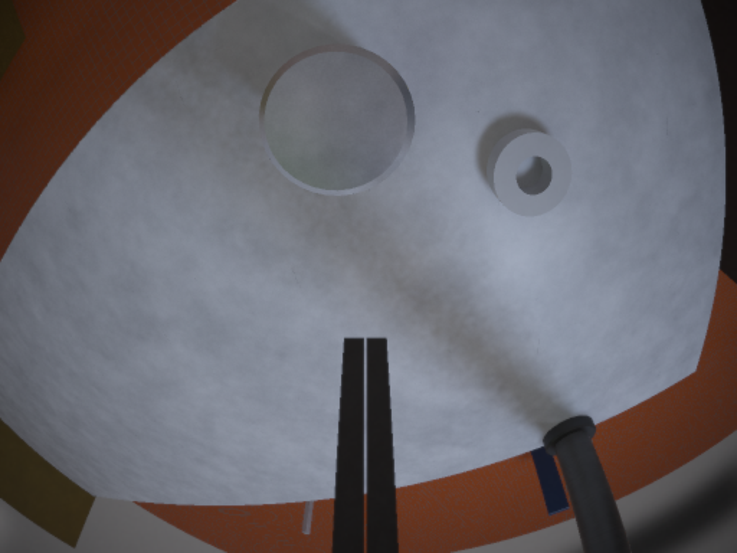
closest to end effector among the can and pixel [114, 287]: The can.
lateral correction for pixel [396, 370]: Right.
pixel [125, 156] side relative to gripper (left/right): Left.
